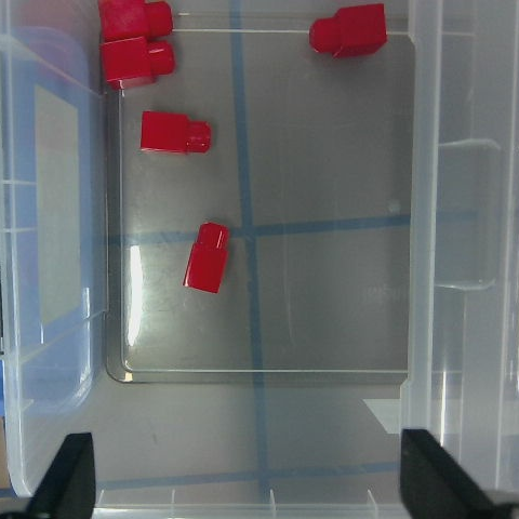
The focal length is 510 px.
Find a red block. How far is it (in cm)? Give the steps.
Location: (357, 31)
Edge pixels: (310, 36), (385, 27)
Size in the image = √((385 − 310)² + (36 − 27)²) = 76 px
Actual size ≈ 6.0 cm
Depth = focal length × actual size / size in the image = 510 × 6.0 / 76 = 40.3 cm
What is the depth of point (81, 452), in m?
0.135
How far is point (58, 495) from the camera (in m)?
0.114
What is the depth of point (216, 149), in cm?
44.2
